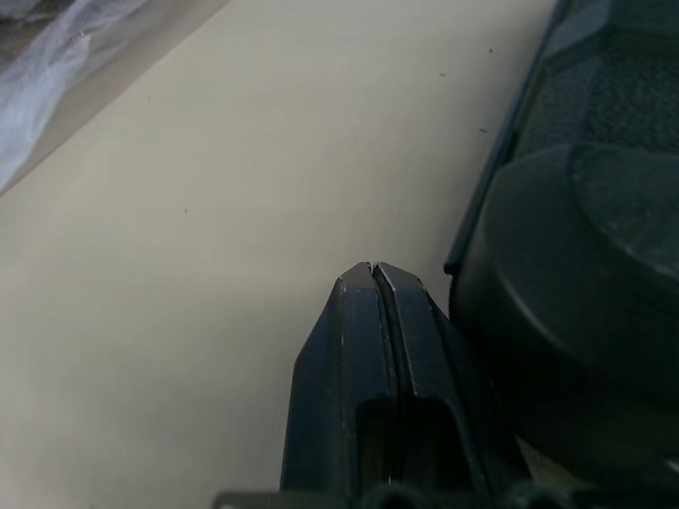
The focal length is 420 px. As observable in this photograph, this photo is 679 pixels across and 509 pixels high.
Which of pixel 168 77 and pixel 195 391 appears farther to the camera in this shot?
pixel 168 77

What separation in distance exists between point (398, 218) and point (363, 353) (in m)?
0.07

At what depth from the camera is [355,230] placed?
0.13 m

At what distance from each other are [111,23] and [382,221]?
0.15m

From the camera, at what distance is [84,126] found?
7.34 inches

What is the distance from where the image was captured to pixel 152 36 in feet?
0.64

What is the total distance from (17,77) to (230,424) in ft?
0.52

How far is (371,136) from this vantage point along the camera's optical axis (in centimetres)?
15.1

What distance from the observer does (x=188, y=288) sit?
0.13 meters

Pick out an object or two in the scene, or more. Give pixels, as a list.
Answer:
- case wall (574, 266)

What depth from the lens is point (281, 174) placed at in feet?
0.48

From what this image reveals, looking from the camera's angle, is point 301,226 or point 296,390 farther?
point 301,226

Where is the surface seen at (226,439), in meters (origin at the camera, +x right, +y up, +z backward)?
(-0.027, -0.045, -0.101)

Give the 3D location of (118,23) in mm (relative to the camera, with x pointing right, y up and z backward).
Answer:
(-97, 101, -182)

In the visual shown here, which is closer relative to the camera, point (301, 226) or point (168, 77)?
point (301, 226)

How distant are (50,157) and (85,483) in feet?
0.46

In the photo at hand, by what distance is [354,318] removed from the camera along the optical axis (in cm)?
6.8

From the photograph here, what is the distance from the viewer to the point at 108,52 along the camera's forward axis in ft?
0.57
